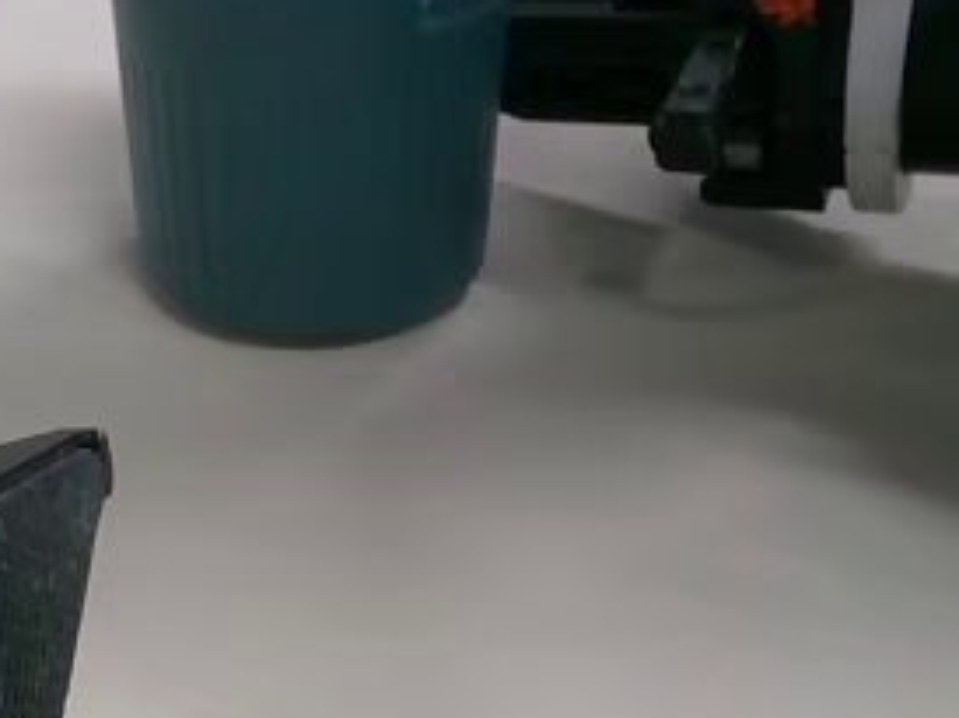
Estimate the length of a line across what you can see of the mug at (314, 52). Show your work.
Physical size ~ 7.3 cm
Edge pixels: (120, 52), (505, 52)
Size in the image = 505 - 120 = 385 px
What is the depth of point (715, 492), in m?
0.25
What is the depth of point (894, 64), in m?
0.27
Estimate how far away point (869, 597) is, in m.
0.23
